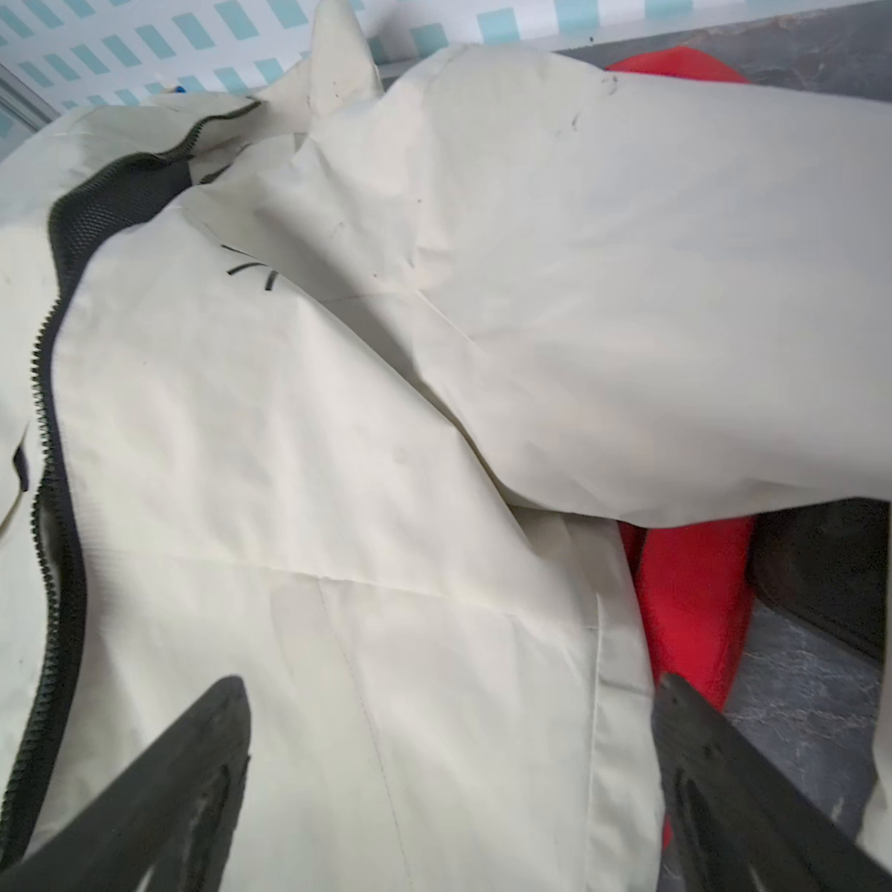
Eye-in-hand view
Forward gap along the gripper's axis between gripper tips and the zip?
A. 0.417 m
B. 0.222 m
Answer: B. 0.222 m
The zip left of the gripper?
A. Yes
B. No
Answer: A. Yes
